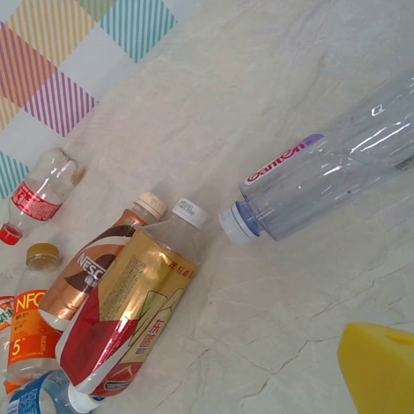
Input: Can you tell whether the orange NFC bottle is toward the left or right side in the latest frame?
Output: left
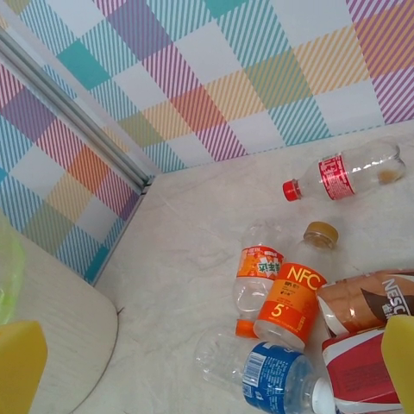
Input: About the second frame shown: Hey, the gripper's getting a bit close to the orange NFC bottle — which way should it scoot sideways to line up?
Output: right
